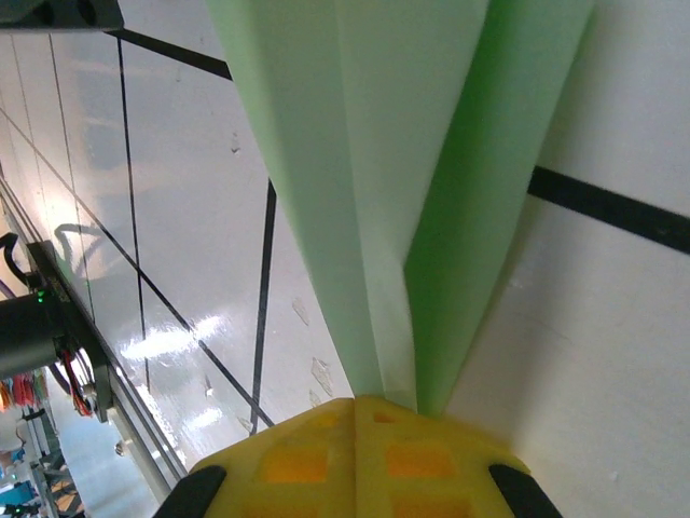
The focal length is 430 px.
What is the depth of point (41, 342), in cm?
33.5
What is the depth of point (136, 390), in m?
0.262
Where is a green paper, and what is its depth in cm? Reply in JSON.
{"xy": [530, 37], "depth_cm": 5.4}
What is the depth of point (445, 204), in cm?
6.9
